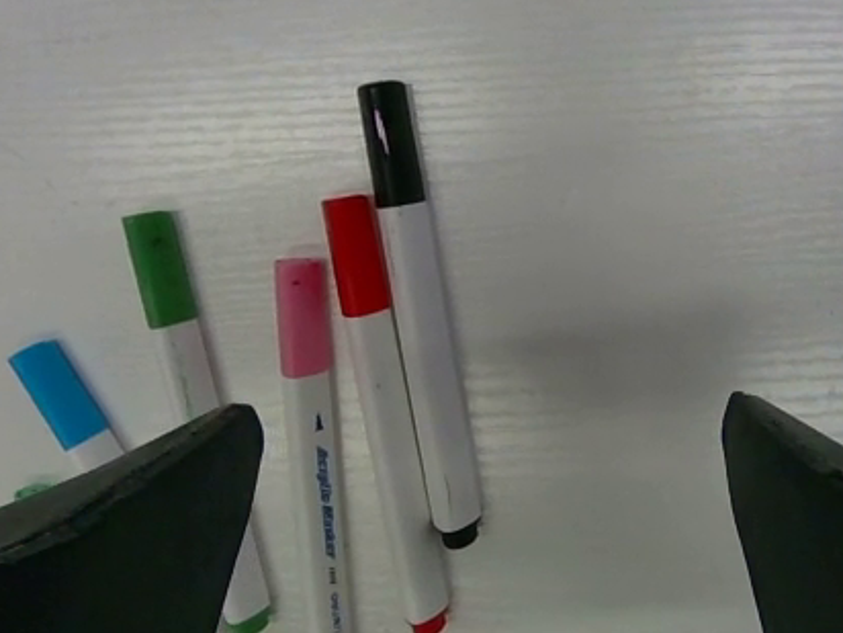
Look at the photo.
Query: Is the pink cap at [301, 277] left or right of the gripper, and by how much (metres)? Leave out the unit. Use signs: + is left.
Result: 0.05
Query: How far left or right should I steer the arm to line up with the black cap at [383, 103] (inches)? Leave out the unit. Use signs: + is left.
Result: 1
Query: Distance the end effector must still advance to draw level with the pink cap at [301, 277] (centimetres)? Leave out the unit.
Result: 6
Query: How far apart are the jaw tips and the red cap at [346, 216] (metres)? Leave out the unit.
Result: 0.08
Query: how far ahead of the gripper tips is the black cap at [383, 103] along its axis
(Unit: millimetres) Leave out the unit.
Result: 88
